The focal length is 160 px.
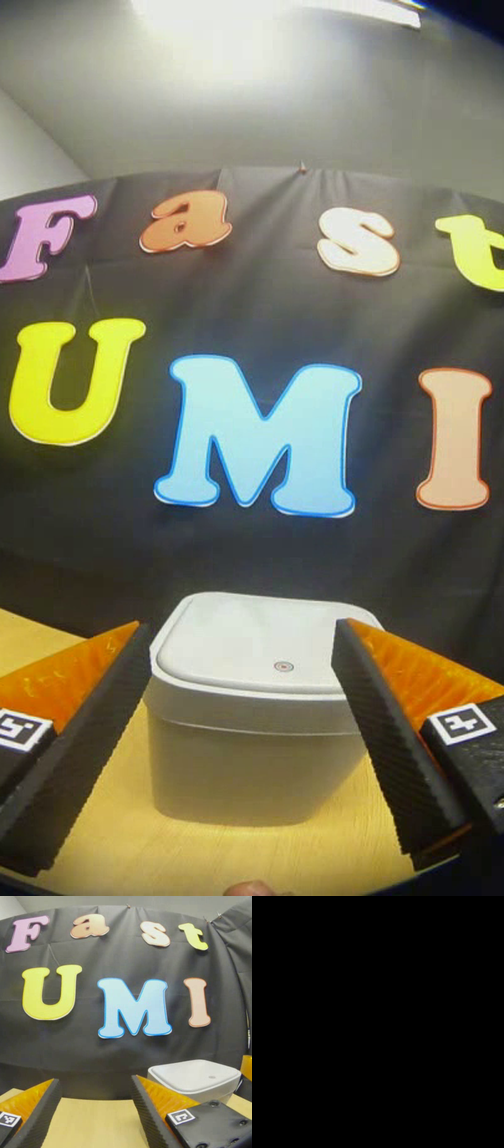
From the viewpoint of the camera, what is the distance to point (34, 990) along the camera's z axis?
2.222 feet

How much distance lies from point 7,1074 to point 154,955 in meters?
1.159

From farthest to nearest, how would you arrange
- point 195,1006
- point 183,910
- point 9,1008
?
point 183,910 → point 195,1006 → point 9,1008

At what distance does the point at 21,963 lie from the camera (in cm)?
67.4

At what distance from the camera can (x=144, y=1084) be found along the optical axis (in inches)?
5.51

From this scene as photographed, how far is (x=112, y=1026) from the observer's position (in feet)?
2.400

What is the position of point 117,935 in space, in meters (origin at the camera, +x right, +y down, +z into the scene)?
(-0.021, -0.583, 0.785)

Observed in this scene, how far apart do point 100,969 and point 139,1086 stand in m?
0.740

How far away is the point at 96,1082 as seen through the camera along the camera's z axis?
2.328ft

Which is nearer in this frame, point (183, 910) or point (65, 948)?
point (65, 948)

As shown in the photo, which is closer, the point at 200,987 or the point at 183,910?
the point at 200,987

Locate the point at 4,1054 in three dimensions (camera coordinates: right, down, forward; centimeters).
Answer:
(-65.6, 22.4, 63.4)

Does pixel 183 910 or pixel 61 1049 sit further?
pixel 183 910

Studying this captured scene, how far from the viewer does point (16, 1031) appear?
65.4 centimetres

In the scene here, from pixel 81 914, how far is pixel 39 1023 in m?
0.853

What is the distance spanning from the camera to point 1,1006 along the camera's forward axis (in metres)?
0.640

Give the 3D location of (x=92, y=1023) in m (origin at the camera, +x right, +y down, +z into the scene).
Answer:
(-0.159, 0.010, 0.725)

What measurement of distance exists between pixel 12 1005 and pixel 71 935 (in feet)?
1.924

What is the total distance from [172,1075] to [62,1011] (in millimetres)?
590

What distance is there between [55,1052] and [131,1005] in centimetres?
46.2

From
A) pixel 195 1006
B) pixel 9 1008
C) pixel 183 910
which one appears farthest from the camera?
pixel 183 910

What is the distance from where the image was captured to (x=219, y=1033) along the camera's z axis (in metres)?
0.844

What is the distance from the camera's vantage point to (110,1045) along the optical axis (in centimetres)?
72.7
